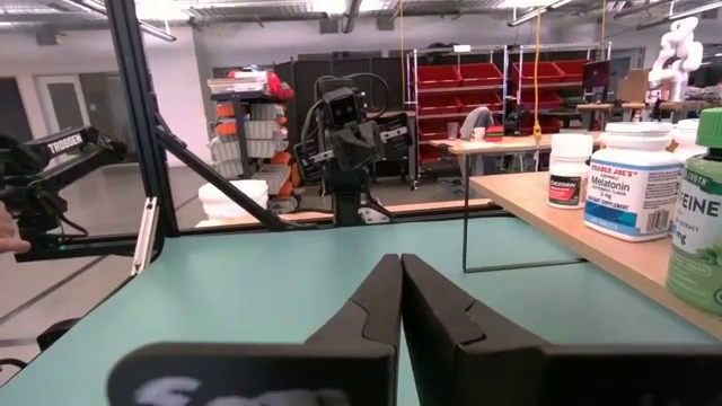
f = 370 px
Report the depth value at the surface at (442, 188). Measure in m.
Answer:
approx. 3.74 m
Report the depth value at the surface at (329, 287). Measure in m.
Answer:
approx. 0.53 m
Report the depth value at the surface at (525, 125). Measure in m.
Answer:
approx. 3.23 m
Report the depth value at the surface at (527, 319). Measure in m.
Answer:
approx. 0.43 m
Report the depth value at the surface at (368, 153). Measure in m.
Answer:
approx. 0.51 m
